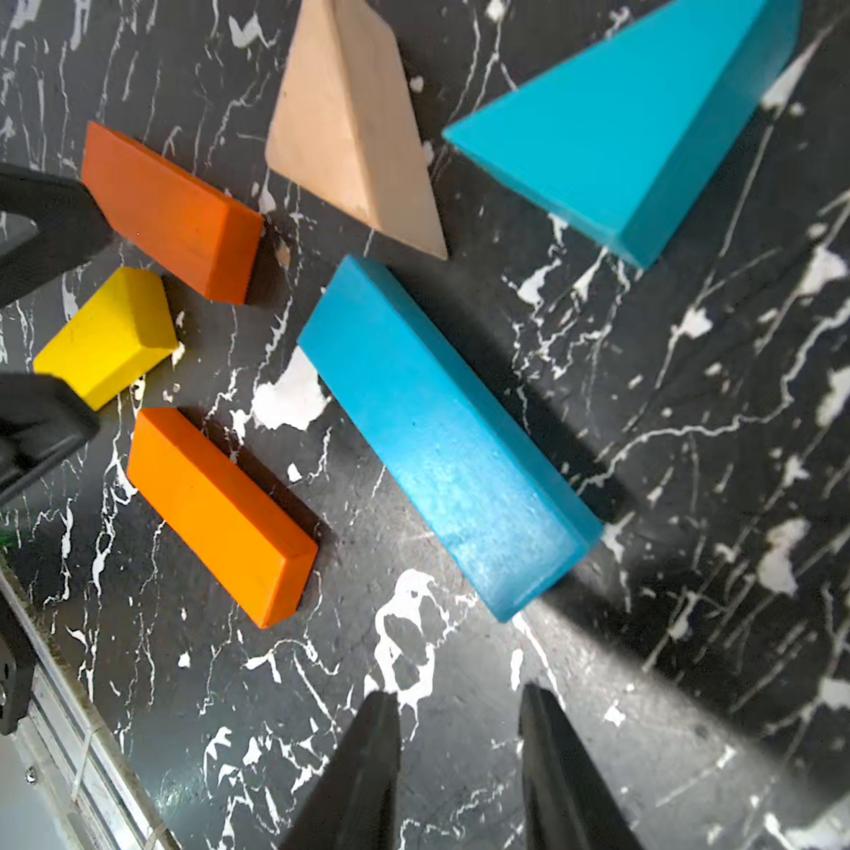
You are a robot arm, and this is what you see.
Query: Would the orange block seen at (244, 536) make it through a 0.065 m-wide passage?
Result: yes
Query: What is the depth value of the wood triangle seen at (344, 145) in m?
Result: 0.101 m
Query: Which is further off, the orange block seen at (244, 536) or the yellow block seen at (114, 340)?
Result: the yellow block
